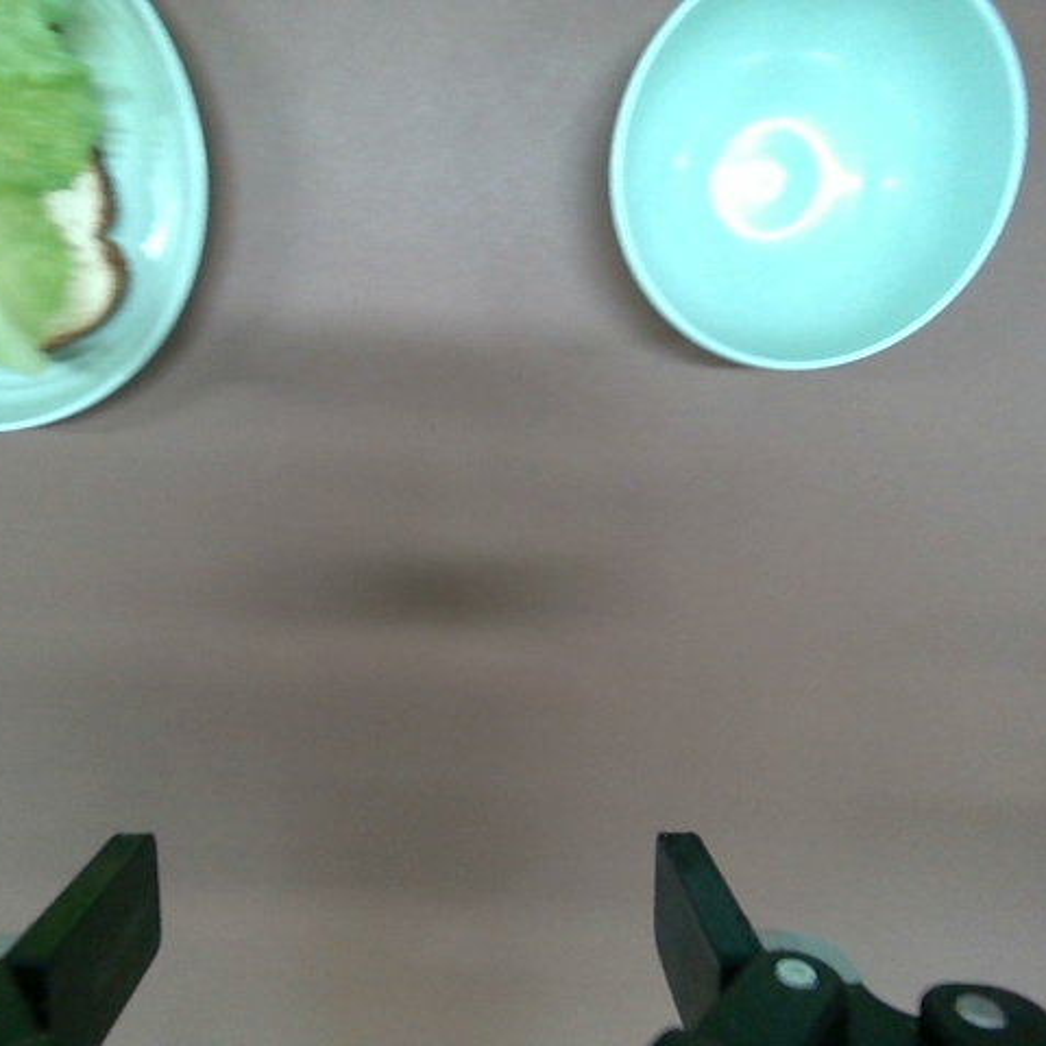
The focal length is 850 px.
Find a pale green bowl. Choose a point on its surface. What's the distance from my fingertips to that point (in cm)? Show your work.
Where the fingertips would meet: pixel (409, 851), depth ≈ 16.4 cm
Pale green bowl: pixel (820, 153), depth ≈ 31.4 cm
Ahead = object depth - fingertip depth = 31.4 - 16.4 = 15.0 cm
Right of the fingertips ≈ 14.5 cm
Down from the fingertips ≈ -20.4 cm
Straight-line distance = √(ahead² + right² + down²) = √(15.0² + 14.5² + (-20.4)²) = 29.2 cm
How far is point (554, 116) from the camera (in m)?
0.321
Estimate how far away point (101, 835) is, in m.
0.427
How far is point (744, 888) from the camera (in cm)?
43.4
